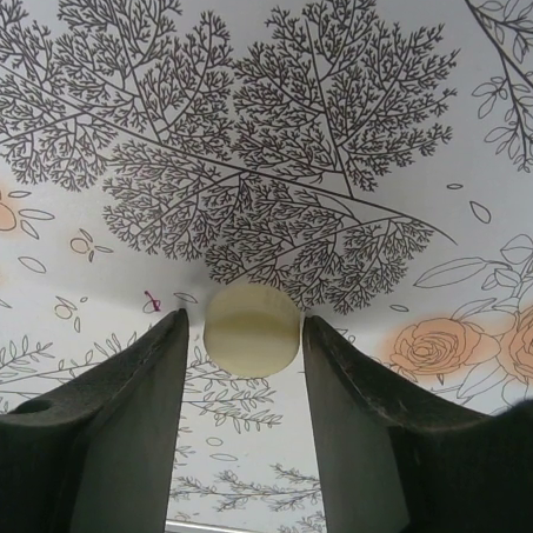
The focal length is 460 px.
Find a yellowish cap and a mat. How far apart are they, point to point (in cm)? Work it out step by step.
Yellowish cap: at (251, 328), depth: about 13.8 cm
Mat: at (47, 124), depth: about 11.7 cm
Difference in the image plane: about 7.5 cm
Depth difference = 13.8 - 11.7 = 2.1 cm
Straight-line distance = sqrt(difference in the image plane^2 + depth difference^2) = sqrt(7.5^2 + 2.1^2) = 7.8 cm
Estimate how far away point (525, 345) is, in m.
0.149
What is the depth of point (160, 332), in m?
0.123
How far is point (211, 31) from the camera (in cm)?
10.2
